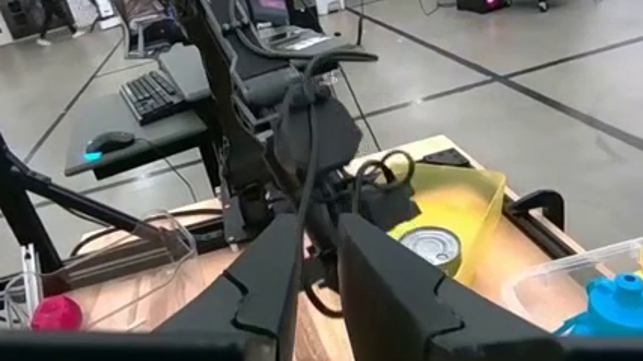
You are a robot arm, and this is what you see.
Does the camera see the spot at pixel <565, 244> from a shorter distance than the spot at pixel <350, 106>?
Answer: yes
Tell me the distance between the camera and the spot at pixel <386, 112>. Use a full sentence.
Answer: The z-distance from the camera to the spot at pixel <386, 112> is 337 cm.
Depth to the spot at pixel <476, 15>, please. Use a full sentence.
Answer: In camera coordinates, the spot at pixel <476, 15> has a depth of 497 cm.
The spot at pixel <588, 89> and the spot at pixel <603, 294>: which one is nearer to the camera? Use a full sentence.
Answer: The spot at pixel <588, 89> and the spot at pixel <603, 294> differ in depth, and the closer of them is the spot at pixel <603, 294>.
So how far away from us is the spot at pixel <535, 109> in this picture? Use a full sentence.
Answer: The spot at pixel <535, 109> lies at roughly 300 cm from the camera.
